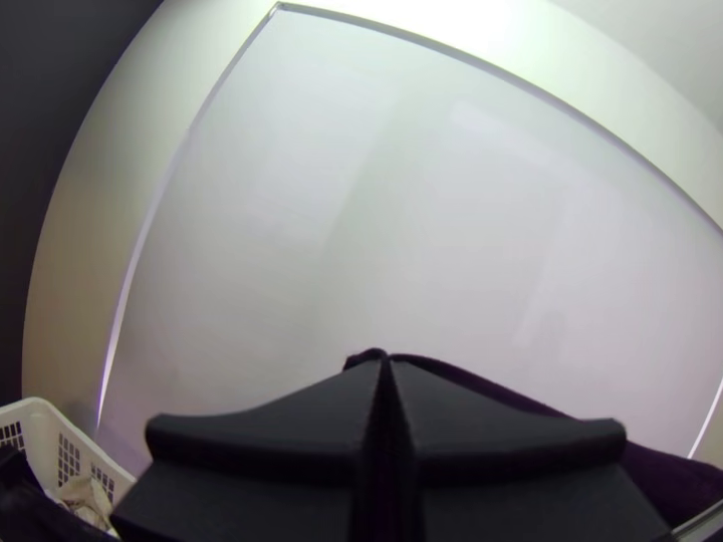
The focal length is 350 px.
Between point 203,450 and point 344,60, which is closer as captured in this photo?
point 203,450

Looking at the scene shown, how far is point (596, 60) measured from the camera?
2.291 ft

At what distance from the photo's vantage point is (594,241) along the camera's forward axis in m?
0.712

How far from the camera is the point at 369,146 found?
0.767 m

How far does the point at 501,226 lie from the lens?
73.3 cm

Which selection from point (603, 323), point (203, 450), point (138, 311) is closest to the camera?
point (203, 450)

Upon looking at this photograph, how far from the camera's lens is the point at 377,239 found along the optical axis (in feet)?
2.470

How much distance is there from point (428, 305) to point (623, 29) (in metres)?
1.056

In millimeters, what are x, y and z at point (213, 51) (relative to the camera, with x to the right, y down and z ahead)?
(-460, -664, 830)

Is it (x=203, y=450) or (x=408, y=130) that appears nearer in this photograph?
(x=203, y=450)

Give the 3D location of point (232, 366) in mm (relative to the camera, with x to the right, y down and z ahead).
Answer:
(-306, 224, 757)

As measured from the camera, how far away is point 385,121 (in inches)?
30.23

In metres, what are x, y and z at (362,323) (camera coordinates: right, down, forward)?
(0.001, 0.114, 0.744)

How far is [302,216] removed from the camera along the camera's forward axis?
0.768m

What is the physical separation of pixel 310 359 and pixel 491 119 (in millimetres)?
710

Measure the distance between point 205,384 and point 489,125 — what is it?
0.936 meters

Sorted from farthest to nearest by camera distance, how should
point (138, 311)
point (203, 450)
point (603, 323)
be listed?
point (138, 311) > point (603, 323) > point (203, 450)

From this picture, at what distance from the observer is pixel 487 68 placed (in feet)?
2.476

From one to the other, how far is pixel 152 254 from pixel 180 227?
0.114 m

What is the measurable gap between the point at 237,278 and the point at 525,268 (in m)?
0.661

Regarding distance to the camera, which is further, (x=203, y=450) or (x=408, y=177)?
(x=408, y=177)

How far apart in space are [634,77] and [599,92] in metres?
0.191

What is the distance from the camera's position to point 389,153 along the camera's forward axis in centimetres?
76.3
